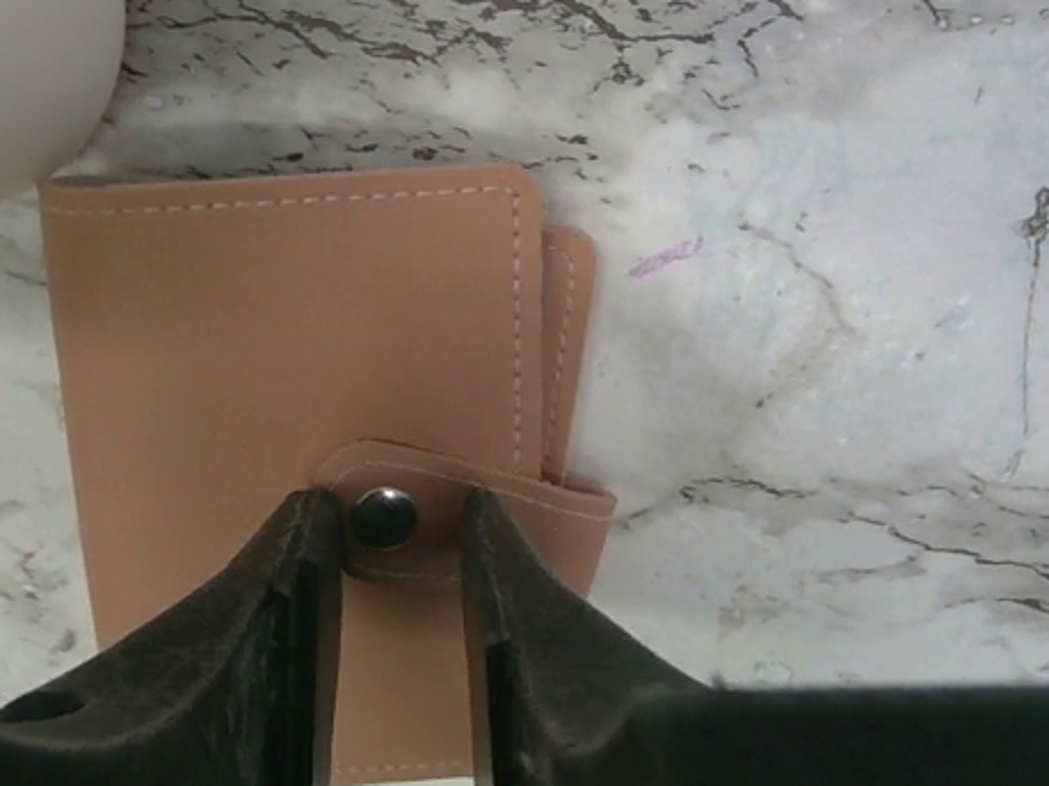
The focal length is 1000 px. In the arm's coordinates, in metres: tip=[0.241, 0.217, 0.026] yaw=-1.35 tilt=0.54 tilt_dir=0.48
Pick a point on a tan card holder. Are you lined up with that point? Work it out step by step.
Tan card holder: at (318, 325)
Spot straight below the gripper: (401, 511)
Offset right in the picture ≈ -0.011 m
Offset up in the picture ≈ 0.028 m
Picture right, in the arm's axes = (cos(yaw), sin(yaw)) = (cos(-1.35), sin(-1.35)) = (0.219, -0.976)
Picture up, in the arm's axes = (-sin(yaw), cos(yaw)) = (0.976, 0.219)
Move = offset right × picture right + offset up × picture up = -0.011 × (0.219, -0.976) + 0.028 × (0.976, 0.219) = (0.025, 0.017) m
Goal = tip + move = (0.241, 0.217) + (0.025, 0.017) = (0.266, 0.234) m
Length of the move = √(0.025² + 0.017²) = 0.030 m
Lined up (within 0.02 m)? 0.030 ≥ 0.02, so no
